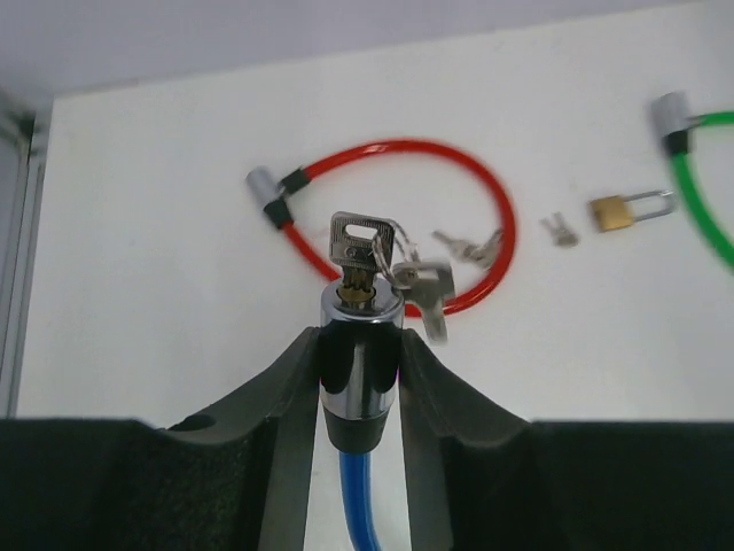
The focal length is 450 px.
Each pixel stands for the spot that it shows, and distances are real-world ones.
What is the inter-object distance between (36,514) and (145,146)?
1.644 ft

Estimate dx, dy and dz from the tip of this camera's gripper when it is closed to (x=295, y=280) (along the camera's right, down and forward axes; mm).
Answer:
(-64, -20, 253)

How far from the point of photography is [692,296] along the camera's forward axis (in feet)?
1.22

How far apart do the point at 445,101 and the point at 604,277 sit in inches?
8.97

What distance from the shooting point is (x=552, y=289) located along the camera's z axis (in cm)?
38.4

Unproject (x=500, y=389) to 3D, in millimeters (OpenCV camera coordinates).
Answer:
(106, 88, 362)

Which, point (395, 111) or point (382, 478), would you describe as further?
point (395, 111)

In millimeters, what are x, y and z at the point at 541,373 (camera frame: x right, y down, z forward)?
(140, 75, 363)

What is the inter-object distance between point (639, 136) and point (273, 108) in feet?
1.19

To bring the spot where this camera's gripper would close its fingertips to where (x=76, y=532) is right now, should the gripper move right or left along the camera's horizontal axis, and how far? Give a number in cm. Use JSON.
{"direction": "left", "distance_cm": 1.6}

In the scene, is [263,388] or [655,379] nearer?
[263,388]

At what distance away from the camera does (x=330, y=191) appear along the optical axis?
1.400 feet

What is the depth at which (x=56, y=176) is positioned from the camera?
45.5 cm

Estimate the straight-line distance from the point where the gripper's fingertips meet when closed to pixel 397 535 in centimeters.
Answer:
25.7

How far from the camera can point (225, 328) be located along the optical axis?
394 mm

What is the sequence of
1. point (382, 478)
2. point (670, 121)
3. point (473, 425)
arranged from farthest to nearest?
point (670, 121) → point (382, 478) → point (473, 425)

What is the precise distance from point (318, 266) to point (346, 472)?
254mm

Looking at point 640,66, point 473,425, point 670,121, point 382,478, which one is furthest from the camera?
point 640,66

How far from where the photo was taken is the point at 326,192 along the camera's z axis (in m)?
0.43

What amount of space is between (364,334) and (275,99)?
0.41 meters

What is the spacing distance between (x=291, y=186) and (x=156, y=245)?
0.14 metres

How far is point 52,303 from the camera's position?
413 millimetres

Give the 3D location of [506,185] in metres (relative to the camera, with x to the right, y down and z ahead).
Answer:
(0.127, -0.090, 0.416)

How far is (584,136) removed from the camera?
426 mm

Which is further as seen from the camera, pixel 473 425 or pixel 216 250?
pixel 216 250

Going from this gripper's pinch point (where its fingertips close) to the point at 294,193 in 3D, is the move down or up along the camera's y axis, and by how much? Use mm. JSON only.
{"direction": "up", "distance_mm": 104}

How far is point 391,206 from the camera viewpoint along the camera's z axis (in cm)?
41.8
